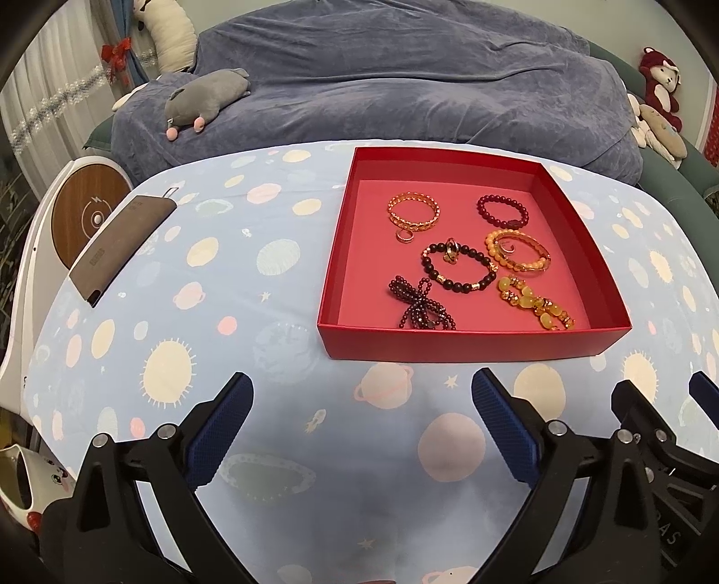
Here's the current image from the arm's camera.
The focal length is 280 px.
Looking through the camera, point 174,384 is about 19.2 cm away.
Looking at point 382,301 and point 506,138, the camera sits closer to point 382,301.
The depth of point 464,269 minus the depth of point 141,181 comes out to -59.7 cm.
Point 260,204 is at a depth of 32.5 cm.
